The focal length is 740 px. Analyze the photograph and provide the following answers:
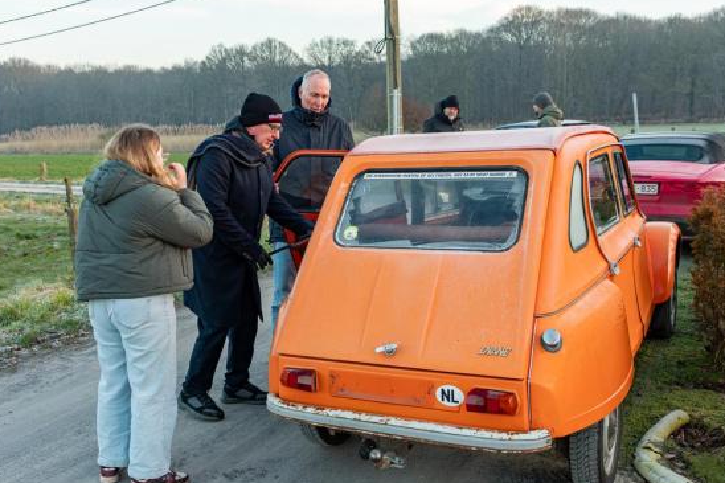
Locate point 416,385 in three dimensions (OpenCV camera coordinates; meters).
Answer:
(0.24, 0.65, 3.30)

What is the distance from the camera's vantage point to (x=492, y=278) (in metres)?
3.49

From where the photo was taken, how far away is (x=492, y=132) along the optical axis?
4.26m

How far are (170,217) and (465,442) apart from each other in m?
1.75

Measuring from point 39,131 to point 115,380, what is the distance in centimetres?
6953

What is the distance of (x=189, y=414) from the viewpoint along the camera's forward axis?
4.87m

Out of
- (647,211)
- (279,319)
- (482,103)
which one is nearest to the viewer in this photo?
(279,319)

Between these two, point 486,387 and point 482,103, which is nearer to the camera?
point 486,387

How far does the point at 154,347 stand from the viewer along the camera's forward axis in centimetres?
375

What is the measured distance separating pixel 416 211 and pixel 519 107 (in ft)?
228

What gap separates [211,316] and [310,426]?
1.10 meters

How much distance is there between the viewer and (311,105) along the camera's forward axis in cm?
550

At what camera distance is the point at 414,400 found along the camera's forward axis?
331 centimetres

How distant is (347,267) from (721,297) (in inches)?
112

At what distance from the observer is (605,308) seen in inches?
142

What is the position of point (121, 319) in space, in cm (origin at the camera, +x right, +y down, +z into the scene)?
(-120, 39, 367)

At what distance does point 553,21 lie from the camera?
74.1 meters

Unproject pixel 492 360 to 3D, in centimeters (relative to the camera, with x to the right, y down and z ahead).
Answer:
(56, 52, 320)

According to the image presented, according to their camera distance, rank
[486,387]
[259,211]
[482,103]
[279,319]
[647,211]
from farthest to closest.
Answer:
[482,103] > [647,211] > [259,211] > [279,319] > [486,387]

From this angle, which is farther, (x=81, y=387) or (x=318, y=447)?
(x=81, y=387)

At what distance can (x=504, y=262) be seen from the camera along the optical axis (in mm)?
3517

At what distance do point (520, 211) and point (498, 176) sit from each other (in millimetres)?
246
